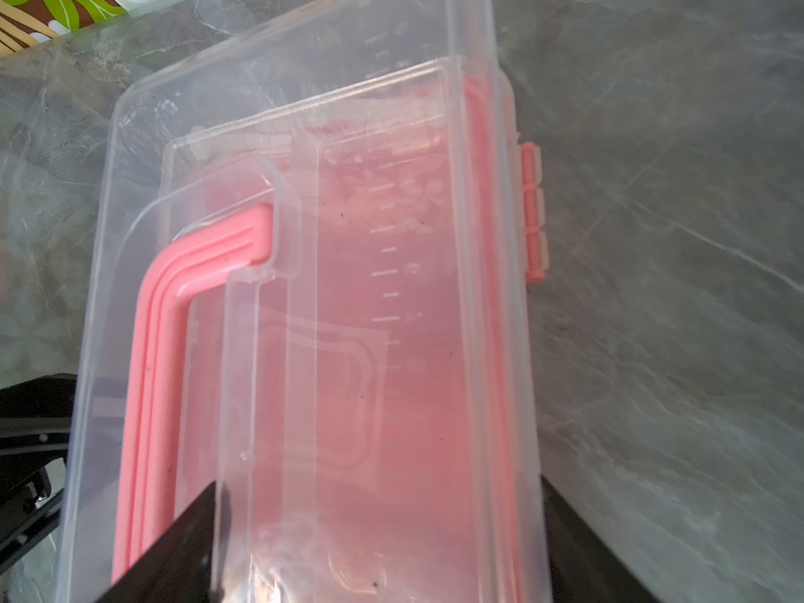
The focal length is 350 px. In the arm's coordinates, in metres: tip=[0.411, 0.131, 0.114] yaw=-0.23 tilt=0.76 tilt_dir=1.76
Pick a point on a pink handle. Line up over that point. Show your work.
Pink handle: pixel (195, 263)
Where the gripper would land: (432, 441)
Offset right in the image ≈ -0.050 m
Offset up in the image ≈ 0.065 m
Image right, in the arm's axes = (cos(yaw), sin(yaw)) = (cos(-0.23), sin(-0.23)) = (0.974, -0.228)
Image up, in the arm's axes = (-sin(yaw), cos(yaw)) = (0.228, 0.974)
Move = offset right × image right + offset up × image up = -0.050 × (0.974, -0.228) + 0.065 × (0.228, 0.974) = (-0.034, 0.075) m
Target = tip + move = (0.411, 0.131) + (-0.034, 0.075) = (0.377, 0.206) m
Length of the move = √((-0.034)² + 0.075²) = 0.082 m
Lined up already (within 0.02 m)? 0.082 ≥ 0.02, so no
